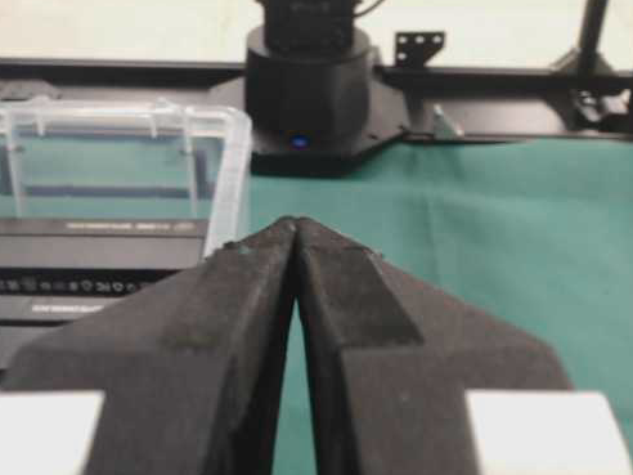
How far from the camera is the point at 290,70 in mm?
749

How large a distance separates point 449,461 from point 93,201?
1.688 feet

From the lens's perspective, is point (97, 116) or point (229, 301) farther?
point (97, 116)

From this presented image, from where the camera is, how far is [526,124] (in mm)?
853

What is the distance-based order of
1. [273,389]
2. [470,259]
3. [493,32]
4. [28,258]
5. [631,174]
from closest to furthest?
[273,389], [28,258], [470,259], [631,174], [493,32]

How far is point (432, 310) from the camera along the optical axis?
0.107m

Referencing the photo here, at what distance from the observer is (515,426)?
2.88 inches

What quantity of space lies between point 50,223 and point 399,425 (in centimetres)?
44.9

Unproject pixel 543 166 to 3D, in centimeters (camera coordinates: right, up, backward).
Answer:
(20.9, 6.5, -75.9)

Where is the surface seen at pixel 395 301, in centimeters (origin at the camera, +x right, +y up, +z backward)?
(1.1, -0.9, -11.0)

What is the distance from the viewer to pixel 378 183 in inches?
29.13

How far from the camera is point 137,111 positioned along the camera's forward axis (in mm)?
512

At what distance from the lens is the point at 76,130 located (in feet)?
1.702

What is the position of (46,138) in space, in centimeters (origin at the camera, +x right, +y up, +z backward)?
(-17.4, 6.4, -52.2)

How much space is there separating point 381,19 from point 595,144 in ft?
7.579

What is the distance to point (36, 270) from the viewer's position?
1.482 feet

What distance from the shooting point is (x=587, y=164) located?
76.3 centimetres

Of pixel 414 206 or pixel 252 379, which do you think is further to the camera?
pixel 414 206

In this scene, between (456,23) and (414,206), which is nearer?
(414,206)

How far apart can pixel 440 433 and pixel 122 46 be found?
112.06 inches

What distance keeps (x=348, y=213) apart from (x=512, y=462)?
2.069 ft

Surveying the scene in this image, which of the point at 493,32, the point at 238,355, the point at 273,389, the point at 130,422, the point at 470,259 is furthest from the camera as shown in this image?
the point at 493,32

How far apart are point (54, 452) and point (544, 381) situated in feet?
0.149
